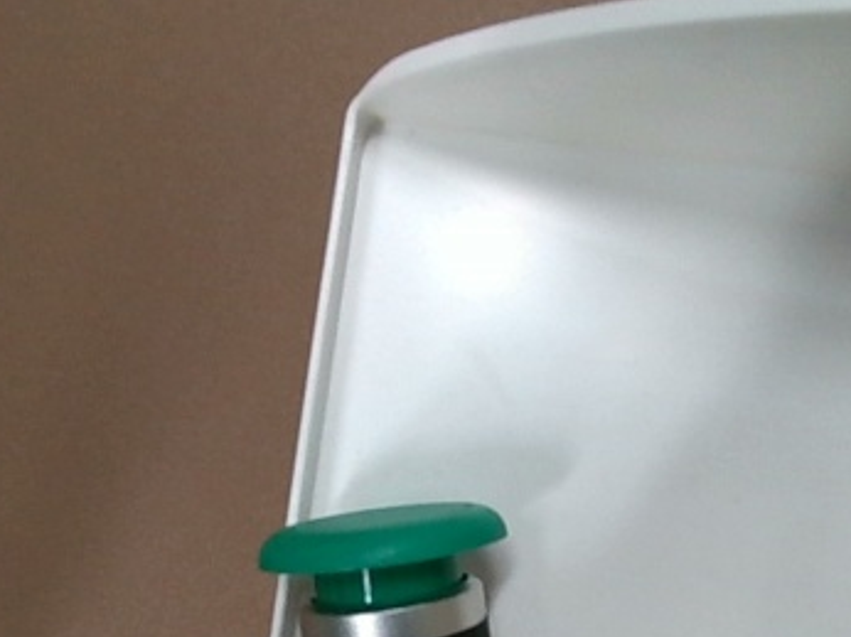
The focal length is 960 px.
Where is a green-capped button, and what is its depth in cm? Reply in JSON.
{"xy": [375, 559], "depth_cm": 13.8}
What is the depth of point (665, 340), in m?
0.169
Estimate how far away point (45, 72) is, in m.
0.261
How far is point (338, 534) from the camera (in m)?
0.142
